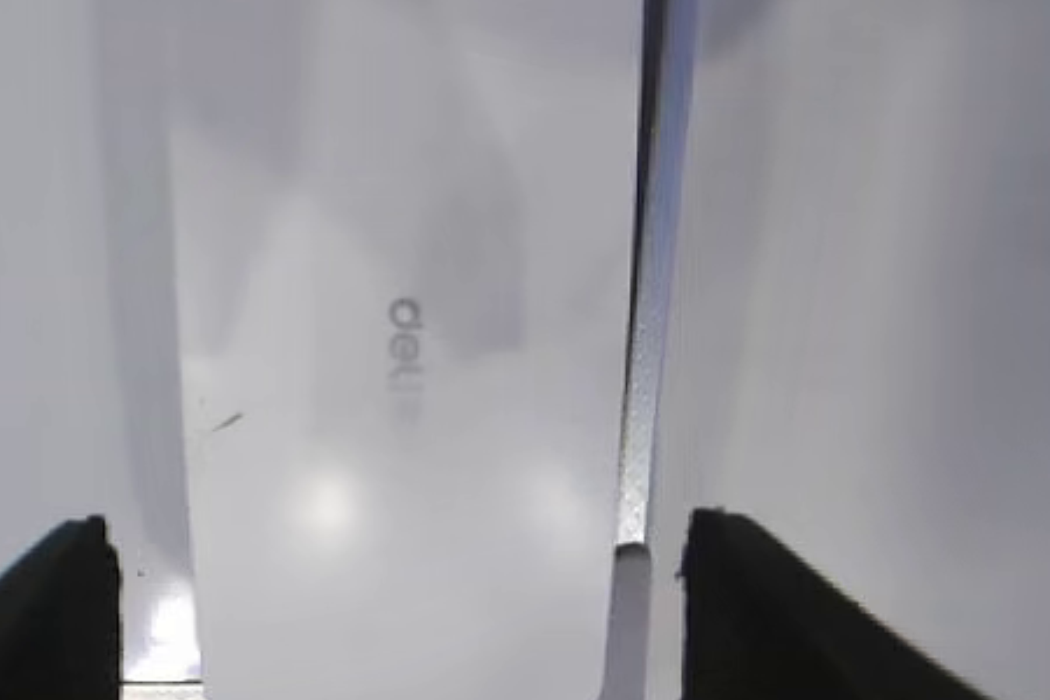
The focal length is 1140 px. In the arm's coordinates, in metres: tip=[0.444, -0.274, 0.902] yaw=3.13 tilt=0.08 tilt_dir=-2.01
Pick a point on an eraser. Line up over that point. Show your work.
Eraser: at (400, 295)
Where the gripper would land: (382, 434)
Gap right in the image ≈ 0.003 m
Gap up in the image ≈ 0.020 m
Image right, in the arm's axes = (cos(yaw), sin(yaw)) = (cos(3.13), sin(3.13)) = (-1.000, 0.012)
Image up, in the arm's axes = (-sin(yaw), cos(yaw)) = (-0.012, -1.000)
Move = gap right × image right + gap up × image up = 0.003 × (-1.000, 0.012) + 0.020 × (-0.012, -1.000) = (-0.003, -0.020) m
Target = tip + move = (0.444, -0.274) + (-0.003, -0.020) = (0.441, -0.294) m
Length of the move = √((-0.003)² + (-0.020)²) = 0.02022 m
Lined up before the move (within 0.02 m)? 0.02022 ≥ 0.02, so no
